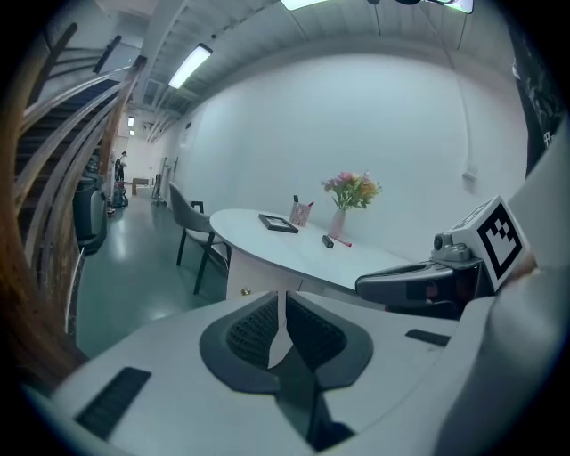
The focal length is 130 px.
<question>I want to know how far the chair @ (192, 226) is from the camera. Round it. Spell it out.</question>
<answer>eighty centimetres</answer>
<question>depth of point (376, 131)
Round it. Spell it out.</question>
<answer>sixty-two centimetres</answer>
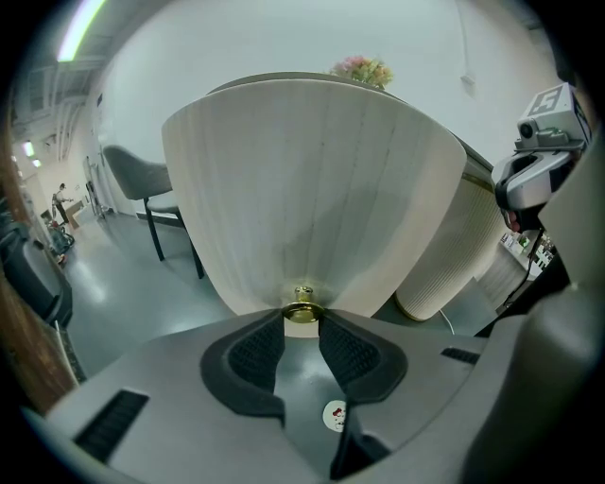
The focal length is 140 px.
<question>I want to know how far the small brass knob @ (302, 308) is from the camera. Round it. Spell it out.</question>
<answer>ten centimetres</answer>
<question>depth of point (426, 302)
Round it. Spell it out.</question>
<answer>fifty-three centimetres</answer>
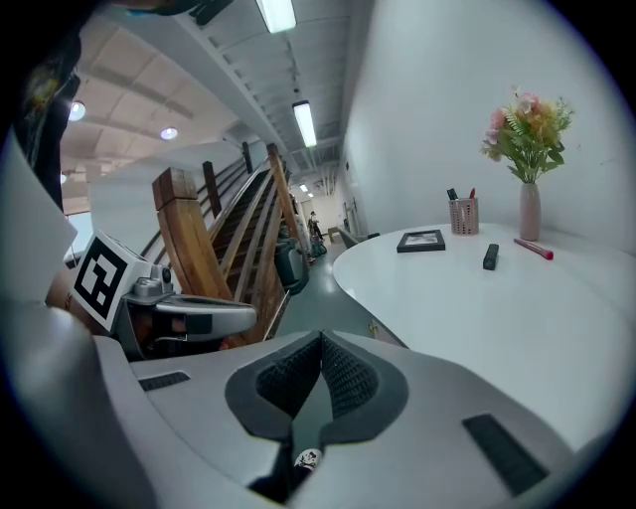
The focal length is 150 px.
<question>I want to know how far point (289, 153) is from the camera. Round it. Spell it out.</question>
<answer>three hundred ten centimetres</answer>
<question>depth of point (403, 303)
Round it. Spell it out.</question>
<answer>nineteen centimetres</answer>
